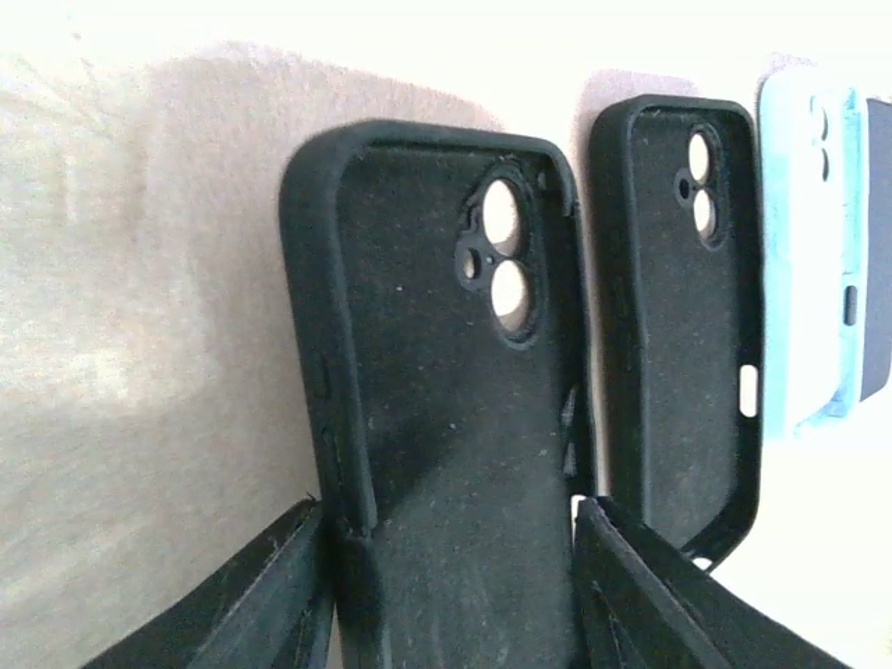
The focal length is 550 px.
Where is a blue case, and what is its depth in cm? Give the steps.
Position in the image: (813, 117)
Edge pixels: (813, 68), (813, 425)
Span in pixels = 425 − 68 = 357 px
True span ≈ 15.3 cm
Distance from the camera = focal length × true span / span in pixels = 550 × 15.3 / 357 = 23.6 cm
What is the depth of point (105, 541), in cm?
8.3
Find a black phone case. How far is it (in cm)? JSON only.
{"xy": [679, 296], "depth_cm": 16.6}
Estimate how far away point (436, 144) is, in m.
0.103
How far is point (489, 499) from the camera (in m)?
0.119
